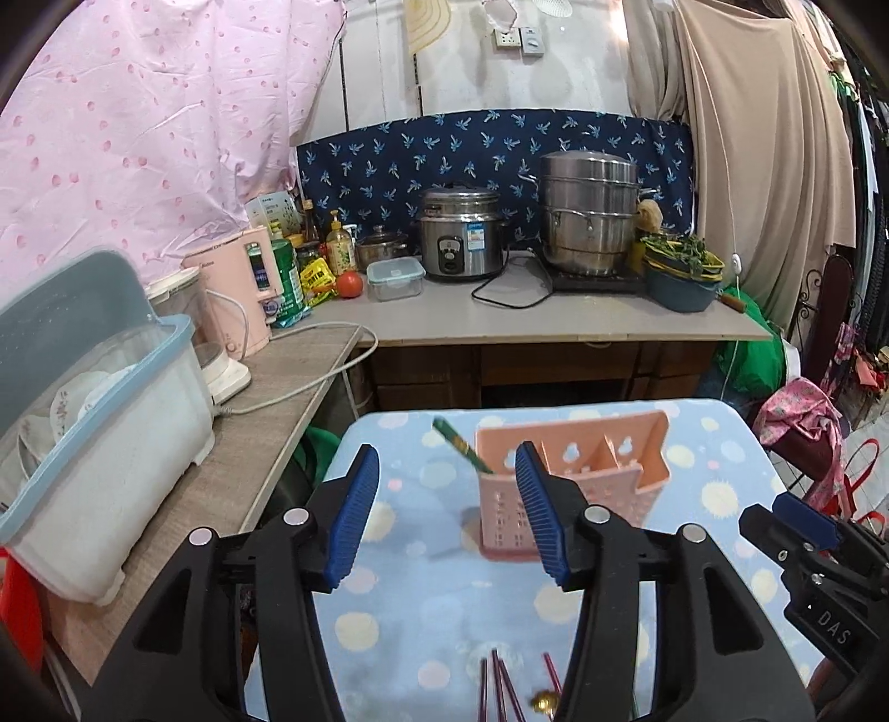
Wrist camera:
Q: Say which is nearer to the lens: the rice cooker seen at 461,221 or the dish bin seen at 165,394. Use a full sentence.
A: Of the rice cooker seen at 461,221 and the dish bin seen at 165,394, the shallower in depth is the dish bin.
